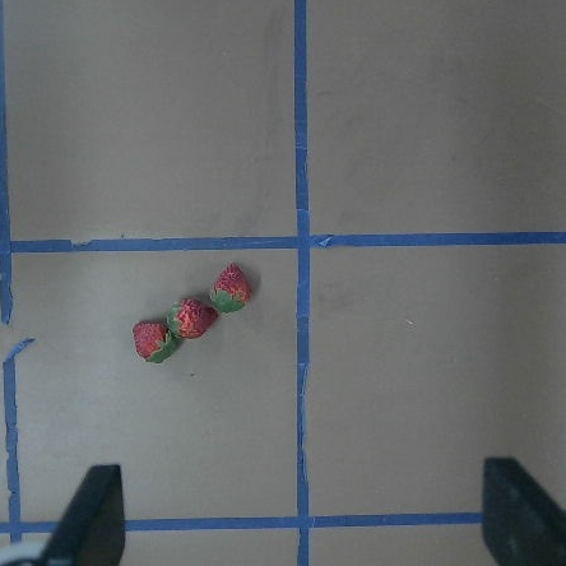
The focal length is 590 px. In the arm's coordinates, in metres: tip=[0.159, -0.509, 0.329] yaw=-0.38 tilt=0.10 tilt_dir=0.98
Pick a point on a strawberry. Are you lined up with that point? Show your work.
Strawberry: at (231, 292)
Spot straight below the gripper: (265, 329)
Error right in the image: about -0.027 m
Error up in the image: about 0.032 m
Image right, in the arm's axes = (cos(yaw), sin(yaw)) = (cos(-0.38), sin(-0.38)) = (0.929, -0.371)
Image up, in the arm's axes = (-sin(yaw), cos(yaw)) = (0.371, 0.929)
Move = error right * image right + error up * image up = -0.027 * (0.929, -0.371) + 0.032 * (0.371, 0.929) = (-0.013, 0.040) m
Target = tip + move = (0.159, -0.509) + (-0.013, 0.040) = (0.146, -0.469) m
Length of the move = sqrt((-0.013)^2 + 0.040^2) = 0.042 m
Lined up (within 0.02 m)? 0.042 >= 0.02, so no
